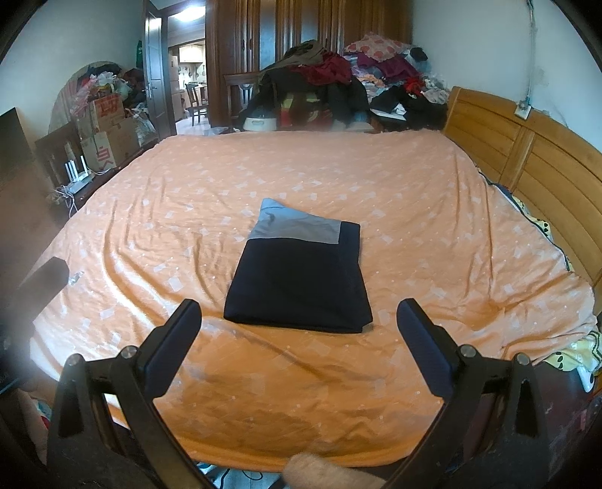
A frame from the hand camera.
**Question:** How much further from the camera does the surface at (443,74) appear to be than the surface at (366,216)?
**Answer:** 43.6 centimetres

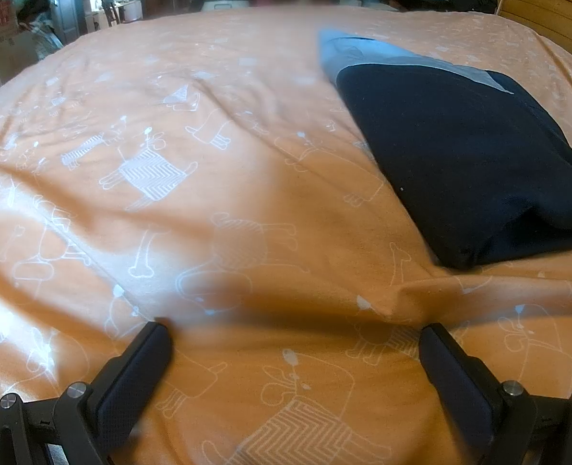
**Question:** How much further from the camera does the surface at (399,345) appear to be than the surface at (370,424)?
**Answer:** 2.4 centimetres

